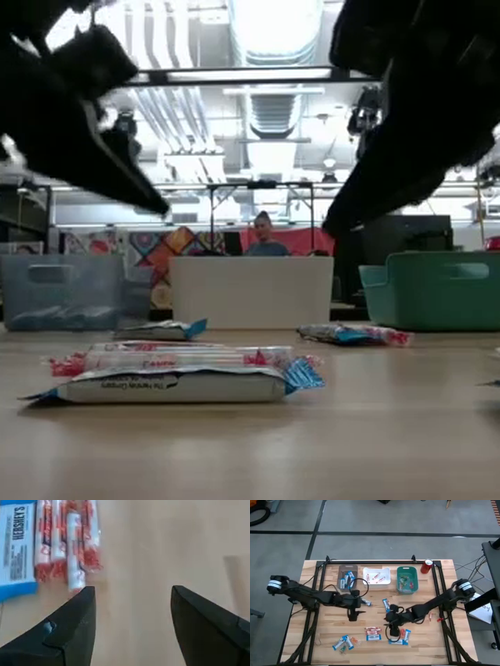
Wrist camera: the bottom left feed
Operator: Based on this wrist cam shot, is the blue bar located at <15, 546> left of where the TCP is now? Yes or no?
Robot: yes
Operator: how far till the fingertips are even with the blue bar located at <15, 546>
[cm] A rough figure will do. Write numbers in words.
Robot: nine centimetres
